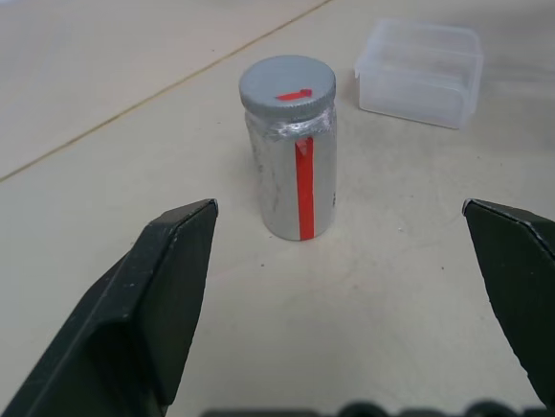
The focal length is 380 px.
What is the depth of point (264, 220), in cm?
24.7
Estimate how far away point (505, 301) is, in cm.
8.3
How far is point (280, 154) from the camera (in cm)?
20.0
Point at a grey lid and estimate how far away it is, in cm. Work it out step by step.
Position in the image: (281, 75)
Edges: (239, 87), (335, 87)
Span in the image = 335 - 239 = 96 px
True span ~ 4.8 cm
Distance from the camera = focal length * true span / span in the image = 380 * 4.8 / 96 = 19.0 cm
